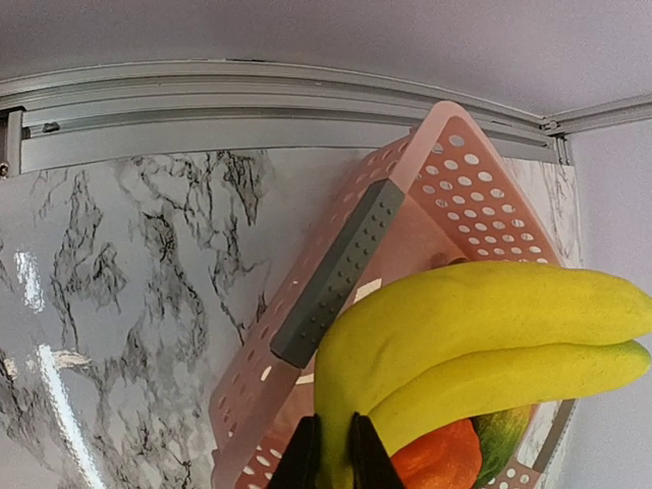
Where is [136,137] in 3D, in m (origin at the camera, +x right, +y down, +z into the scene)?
(-0.111, -0.065, 0.166)

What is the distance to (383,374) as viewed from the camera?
9.0 cm

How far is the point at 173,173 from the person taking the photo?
17.0 cm

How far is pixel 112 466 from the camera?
5.76 inches

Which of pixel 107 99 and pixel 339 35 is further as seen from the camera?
pixel 339 35

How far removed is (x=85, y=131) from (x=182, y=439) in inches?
7.34

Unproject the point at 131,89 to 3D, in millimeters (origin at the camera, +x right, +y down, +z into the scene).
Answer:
(-120, -97, 167)

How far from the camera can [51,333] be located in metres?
0.135

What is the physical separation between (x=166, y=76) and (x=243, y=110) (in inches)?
2.20

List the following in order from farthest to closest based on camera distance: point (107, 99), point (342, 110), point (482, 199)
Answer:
point (342, 110) → point (482, 199) → point (107, 99)

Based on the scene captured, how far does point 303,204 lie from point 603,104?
477mm

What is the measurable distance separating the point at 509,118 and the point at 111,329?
1.452ft

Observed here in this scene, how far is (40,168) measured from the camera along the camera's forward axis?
0.450ft

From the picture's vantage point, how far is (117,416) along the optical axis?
0.151m

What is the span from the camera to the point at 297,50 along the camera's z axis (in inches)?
8.50

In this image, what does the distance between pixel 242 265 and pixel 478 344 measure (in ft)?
0.433

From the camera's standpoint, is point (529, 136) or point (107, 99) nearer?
point (107, 99)

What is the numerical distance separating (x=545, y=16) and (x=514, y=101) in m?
0.204

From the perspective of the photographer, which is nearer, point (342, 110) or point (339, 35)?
point (339, 35)

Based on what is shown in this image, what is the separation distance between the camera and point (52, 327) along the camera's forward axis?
136 millimetres

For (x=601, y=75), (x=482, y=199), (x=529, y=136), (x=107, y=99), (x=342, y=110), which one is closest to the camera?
(x=107, y=99)

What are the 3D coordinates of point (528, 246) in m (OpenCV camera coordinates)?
(0.137, -0.004, 0.214)

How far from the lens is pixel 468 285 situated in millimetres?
104
